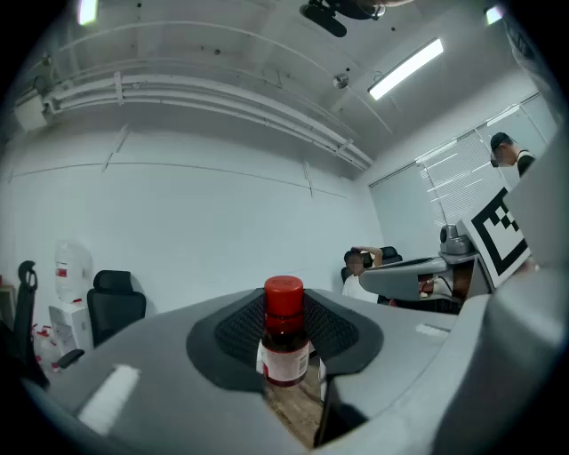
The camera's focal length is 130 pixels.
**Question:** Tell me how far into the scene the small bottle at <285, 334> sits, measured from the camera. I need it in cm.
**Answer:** 8.8

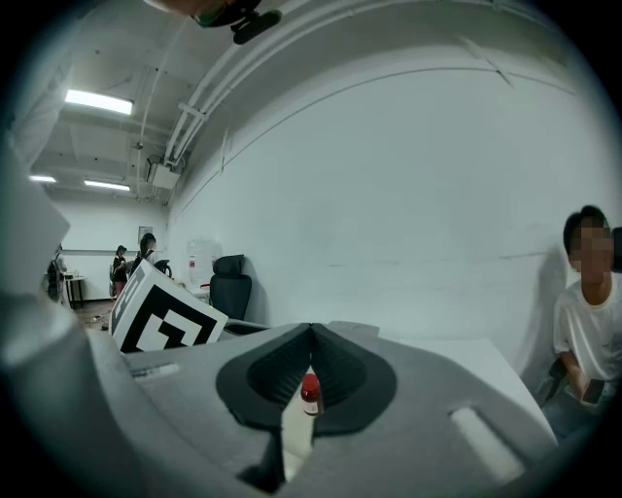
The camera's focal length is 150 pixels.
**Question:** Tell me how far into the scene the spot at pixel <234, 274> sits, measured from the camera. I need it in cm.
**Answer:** 94.7

